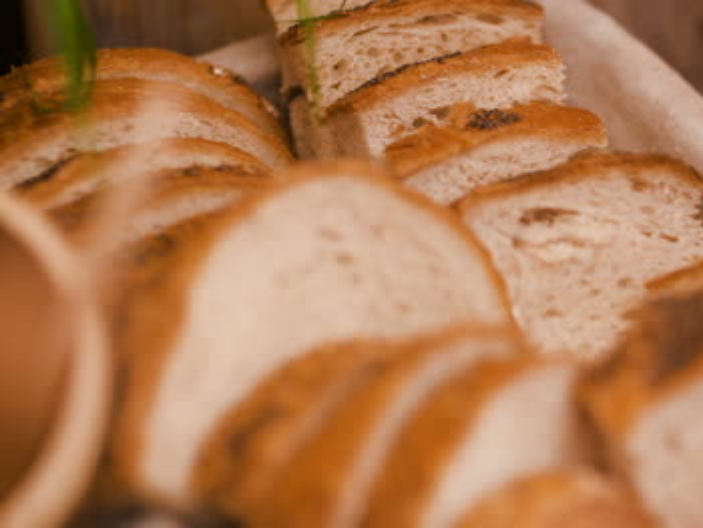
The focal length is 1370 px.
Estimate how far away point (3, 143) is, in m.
0.439
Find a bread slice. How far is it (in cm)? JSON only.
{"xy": [284, 304], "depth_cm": 36.1}
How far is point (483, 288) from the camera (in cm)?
40.0
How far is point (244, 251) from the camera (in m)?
0.354
